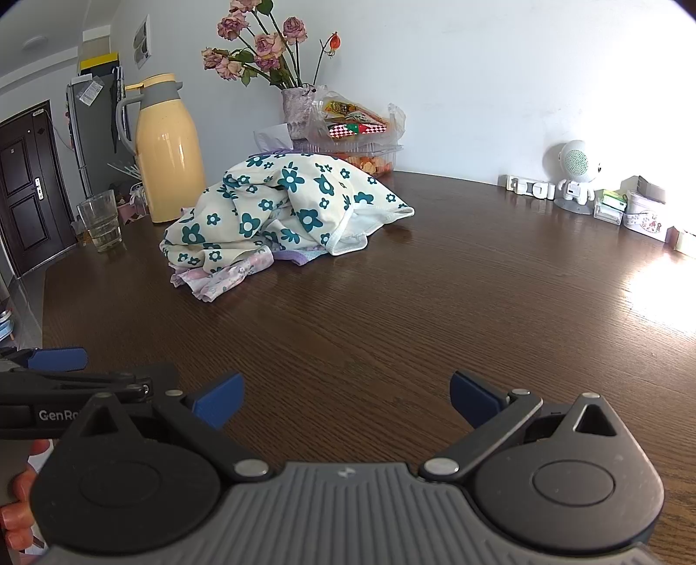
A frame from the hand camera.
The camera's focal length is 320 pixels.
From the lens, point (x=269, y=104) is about 96.0 centimetres away.
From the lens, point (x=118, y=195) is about 211.2 centimetres away.
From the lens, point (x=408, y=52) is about 58.5 centimetres away.
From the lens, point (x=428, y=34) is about 53.0 centimetres away.
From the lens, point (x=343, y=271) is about 33.6 centimetres away.
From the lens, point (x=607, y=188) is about 45.1 centimetres away.
